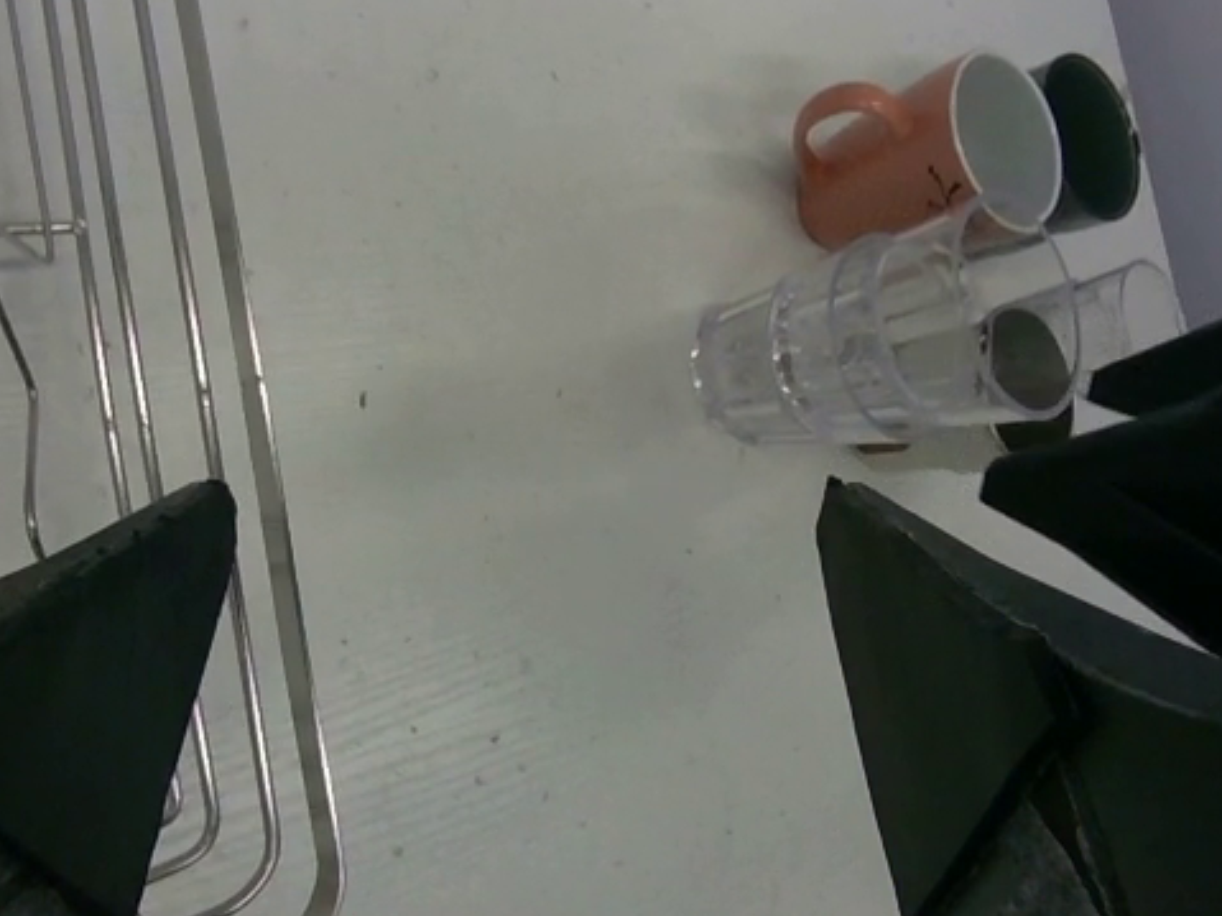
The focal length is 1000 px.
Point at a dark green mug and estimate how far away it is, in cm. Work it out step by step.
Pixel: (1093, 139)
Endpoints: (1079, 55), (1098, 220)
Size in the image = √((1098 − 1079)² + (220 − 55)²) = 166 px
True size ≈ 8.6 cm
Depth = focal length × true size ÷ size in the image = 1000 × 8.6 ÷ 166 = 51.8 cm
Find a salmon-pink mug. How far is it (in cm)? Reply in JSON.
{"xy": [927, 151], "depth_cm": 42.0}
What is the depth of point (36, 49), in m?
0.313
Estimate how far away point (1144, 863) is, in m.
0.071
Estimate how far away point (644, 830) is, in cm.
39.5
